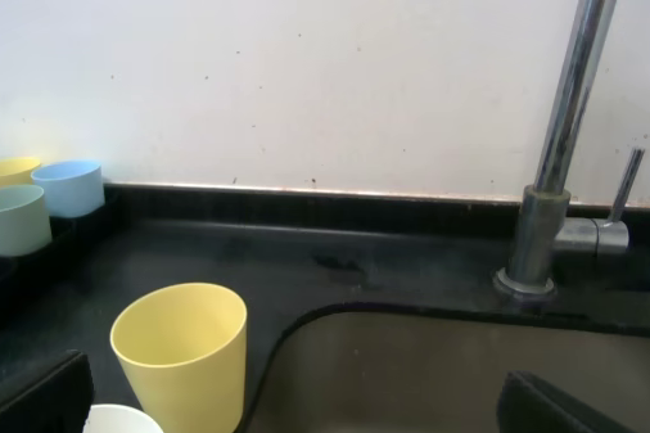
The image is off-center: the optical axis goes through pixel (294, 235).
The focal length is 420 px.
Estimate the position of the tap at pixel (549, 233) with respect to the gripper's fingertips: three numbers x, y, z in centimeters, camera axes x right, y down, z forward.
(22.3, -3.7, 27.0)
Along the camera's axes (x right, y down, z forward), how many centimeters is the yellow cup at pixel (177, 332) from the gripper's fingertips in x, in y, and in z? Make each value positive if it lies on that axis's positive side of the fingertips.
(-7.8, 3.0, 18.3)
